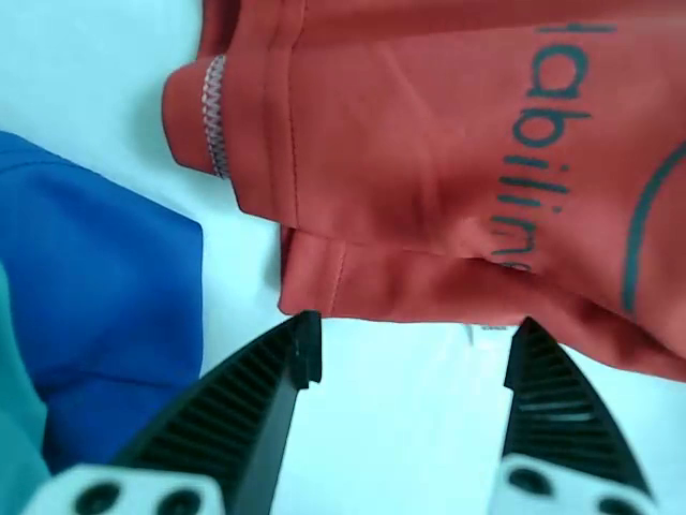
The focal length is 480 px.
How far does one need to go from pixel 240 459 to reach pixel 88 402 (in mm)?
102

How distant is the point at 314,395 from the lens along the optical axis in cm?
18.4

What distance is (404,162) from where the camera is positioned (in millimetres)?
125

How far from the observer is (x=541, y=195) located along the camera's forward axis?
0.398 ft

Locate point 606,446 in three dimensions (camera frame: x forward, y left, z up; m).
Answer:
(0.083, -0.045, -0.032)

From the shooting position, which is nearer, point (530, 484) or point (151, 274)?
point (530, 484)

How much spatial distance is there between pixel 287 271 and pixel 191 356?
4.7 centimetres

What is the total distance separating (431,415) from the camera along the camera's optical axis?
18.7 cm

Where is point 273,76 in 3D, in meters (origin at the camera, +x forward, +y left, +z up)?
(0.124, 0.018, 0.046)

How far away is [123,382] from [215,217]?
0.213 ft

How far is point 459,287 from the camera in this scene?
0.531 ft

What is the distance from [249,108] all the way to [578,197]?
0.086m

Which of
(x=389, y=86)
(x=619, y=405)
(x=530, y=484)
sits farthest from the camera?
(x=619, y=405)

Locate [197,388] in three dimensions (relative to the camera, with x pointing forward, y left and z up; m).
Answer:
(0.097, 0.029, -0.026)

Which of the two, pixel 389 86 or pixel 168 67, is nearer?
pixel 389 86

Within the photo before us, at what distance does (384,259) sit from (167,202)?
7.4 cm

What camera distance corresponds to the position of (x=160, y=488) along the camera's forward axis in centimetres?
7.3

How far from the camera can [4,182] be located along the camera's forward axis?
0.136m

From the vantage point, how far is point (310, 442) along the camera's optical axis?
0.628 feet

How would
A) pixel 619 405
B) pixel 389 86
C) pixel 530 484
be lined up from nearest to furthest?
pixel 530 484, pixel 389 86, pixel 619 405

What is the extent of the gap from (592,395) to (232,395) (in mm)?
71

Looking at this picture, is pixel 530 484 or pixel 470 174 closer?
pixel 530 484

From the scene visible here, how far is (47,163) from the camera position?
142 mm
